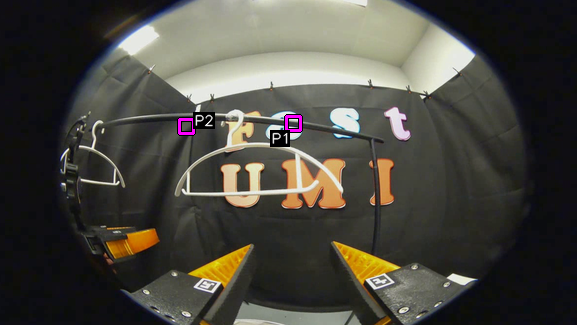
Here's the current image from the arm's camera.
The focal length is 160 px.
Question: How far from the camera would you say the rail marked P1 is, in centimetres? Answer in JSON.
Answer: {"result_cm": 36.3}

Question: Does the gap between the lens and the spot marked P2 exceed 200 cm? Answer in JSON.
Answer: {"result": false}

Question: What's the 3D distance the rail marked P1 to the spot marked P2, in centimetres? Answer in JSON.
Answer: {"result_cm": 123.4}

